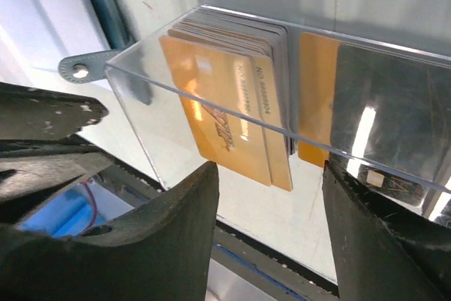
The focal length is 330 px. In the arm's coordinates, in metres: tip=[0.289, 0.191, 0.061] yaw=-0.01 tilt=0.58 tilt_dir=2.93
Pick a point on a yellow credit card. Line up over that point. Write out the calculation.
Yellow credit card: at (210, 71)
Where the gripper would land: (313, 113)
Offset right in the image ≈ -0.040 m
Offset up in the image ≈ 0.028 m
Image right, in the arm's axes = (cos(yaw), sin(yaw)) = (cos(-0.01), sin(-0.01)) = (1.000, -0.010)
Image up, in the arm's axes = (-sin(yaw), cos(yaw)) = (0.010, 1.000)
Move = offset right × image right + offset up × image up = -0.040 × (1.000, -0.010) + 0.028 × (0.010, 1.000) = (-0.040, 0.028) m
Goal = tip + move = (0.289, 0.191) + (-0.040, 0.028) = (0.249, 0.219) m
Length of the move = √((-0.040)² + 0.028²) = 0.049 m
Lined up already (within 0.02 m)? 0.049 ≥ 0.02, so no
